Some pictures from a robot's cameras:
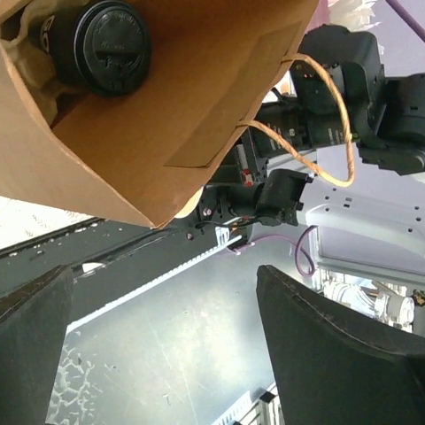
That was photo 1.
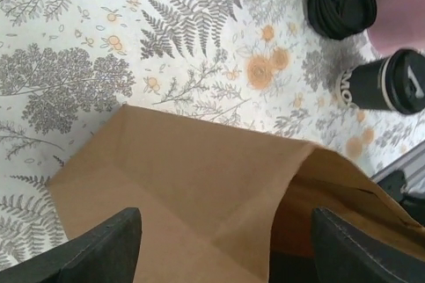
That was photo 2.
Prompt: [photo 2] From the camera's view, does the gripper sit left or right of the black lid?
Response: Left

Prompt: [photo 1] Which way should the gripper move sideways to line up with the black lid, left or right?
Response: Left

